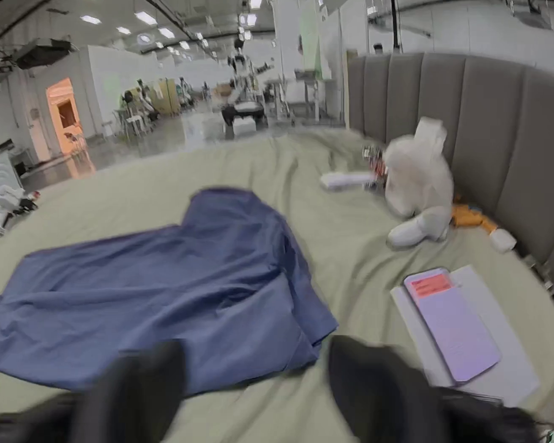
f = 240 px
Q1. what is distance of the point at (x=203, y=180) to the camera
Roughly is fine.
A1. 0.65 m

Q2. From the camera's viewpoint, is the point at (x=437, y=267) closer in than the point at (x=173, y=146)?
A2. Yes

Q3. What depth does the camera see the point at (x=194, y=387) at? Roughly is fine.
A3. 0.19 m

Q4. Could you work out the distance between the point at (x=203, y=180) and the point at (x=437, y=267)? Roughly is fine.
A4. 0.59 m

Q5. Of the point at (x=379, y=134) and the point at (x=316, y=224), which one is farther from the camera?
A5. The point at (x=379, y=134)

